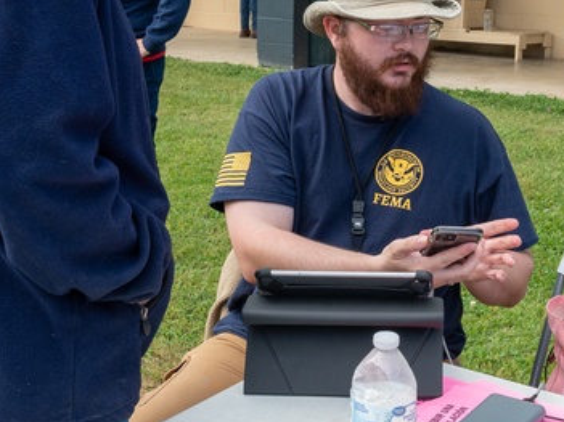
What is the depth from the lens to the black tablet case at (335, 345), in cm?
180.3
